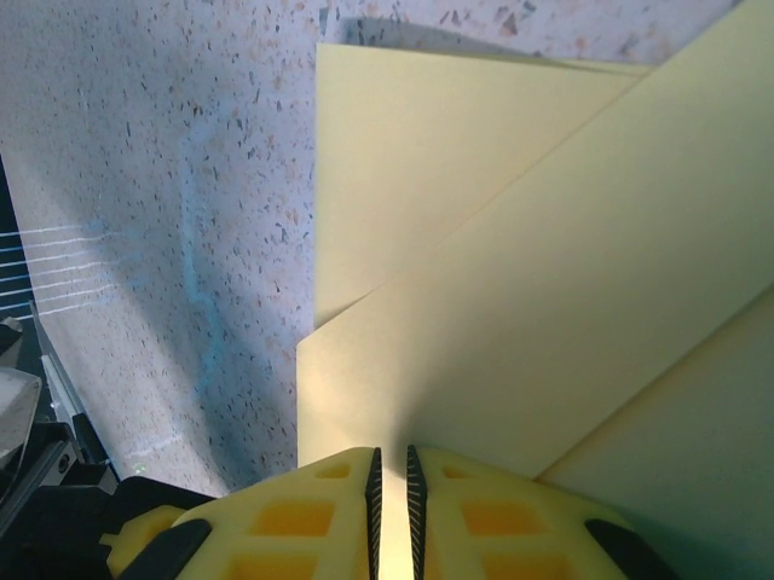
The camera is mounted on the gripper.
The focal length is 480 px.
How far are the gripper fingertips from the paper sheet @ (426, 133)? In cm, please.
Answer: 6.3cm
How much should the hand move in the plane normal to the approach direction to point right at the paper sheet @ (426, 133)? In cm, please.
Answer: right: 0.5cm / up: 6.2cm
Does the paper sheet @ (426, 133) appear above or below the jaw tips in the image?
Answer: above
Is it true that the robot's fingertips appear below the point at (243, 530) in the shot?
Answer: no
